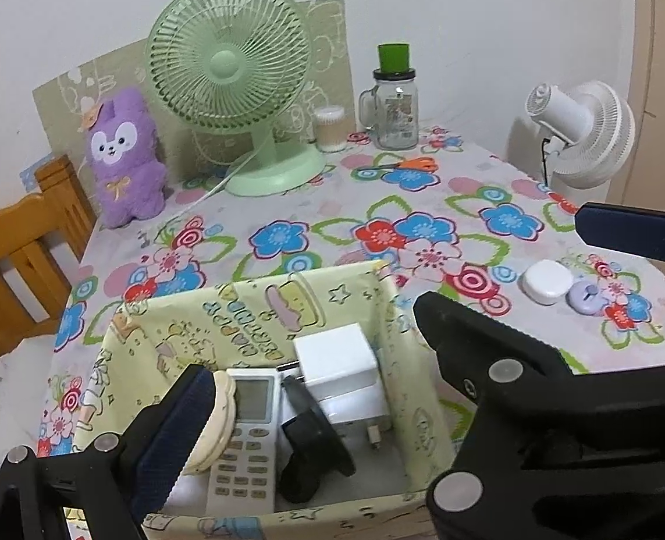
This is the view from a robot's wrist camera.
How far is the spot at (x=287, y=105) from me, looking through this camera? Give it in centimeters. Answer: Roughly 44.4 centimeters.
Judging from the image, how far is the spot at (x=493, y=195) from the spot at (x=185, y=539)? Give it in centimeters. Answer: Somewhere around 49.9 centimeters.
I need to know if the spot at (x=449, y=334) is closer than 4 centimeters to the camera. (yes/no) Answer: no
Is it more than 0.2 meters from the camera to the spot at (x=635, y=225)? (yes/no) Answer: no
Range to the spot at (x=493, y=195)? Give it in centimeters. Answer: It's roughly 45.5 centimeters from the lens.
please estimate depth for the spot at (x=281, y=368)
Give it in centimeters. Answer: Somewhere near 26.6 centimeters.
